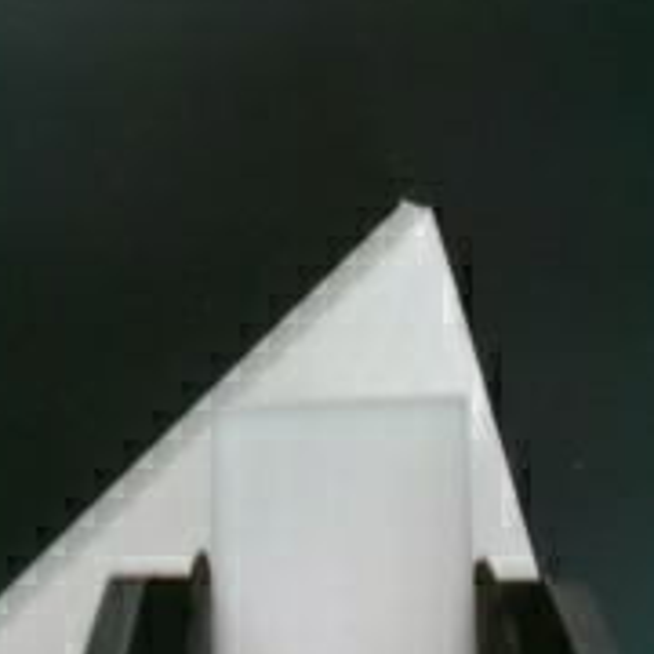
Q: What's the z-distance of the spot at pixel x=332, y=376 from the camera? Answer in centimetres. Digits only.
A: 14.1
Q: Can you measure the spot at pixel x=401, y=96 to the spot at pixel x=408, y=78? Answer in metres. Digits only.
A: 0.004
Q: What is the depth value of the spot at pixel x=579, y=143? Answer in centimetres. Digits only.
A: 17.2
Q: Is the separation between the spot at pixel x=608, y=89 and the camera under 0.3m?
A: yep
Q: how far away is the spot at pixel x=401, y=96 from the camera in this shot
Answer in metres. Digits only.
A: 0.165
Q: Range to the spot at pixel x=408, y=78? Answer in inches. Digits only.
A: 6.5
